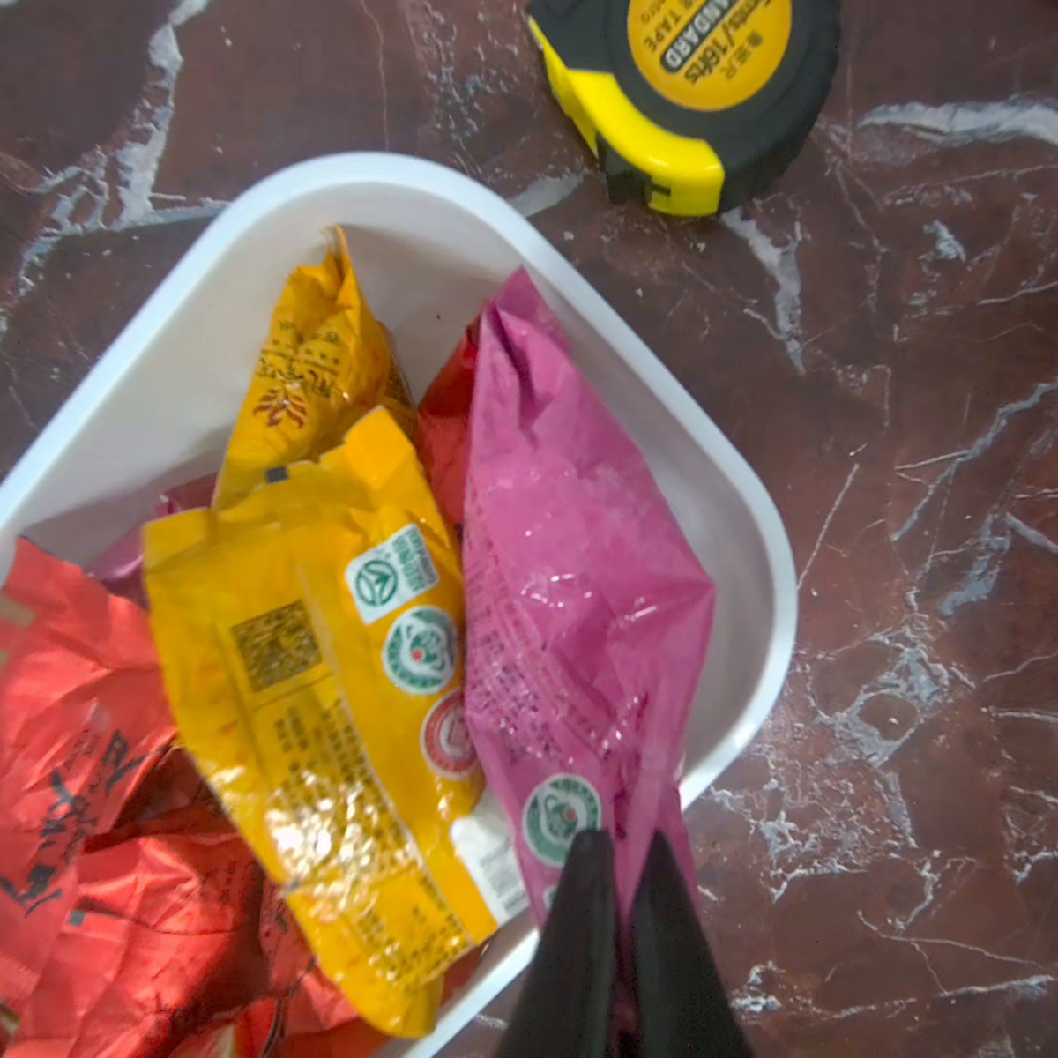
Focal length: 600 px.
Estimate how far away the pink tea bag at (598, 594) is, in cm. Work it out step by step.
Physical span ≈ 4.4 cm
Opposite edges: (468, 596), (714, 593)
Span in pixels = sqrt((714 - 468)^2 + (596 - 593)^2) = 246 px
Distance = focal length * physical span / span in pixels = 600 * 4.4 / 246 = 10.7 cm
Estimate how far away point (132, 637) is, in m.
0.144
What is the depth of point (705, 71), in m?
0.152
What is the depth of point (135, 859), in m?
0.141
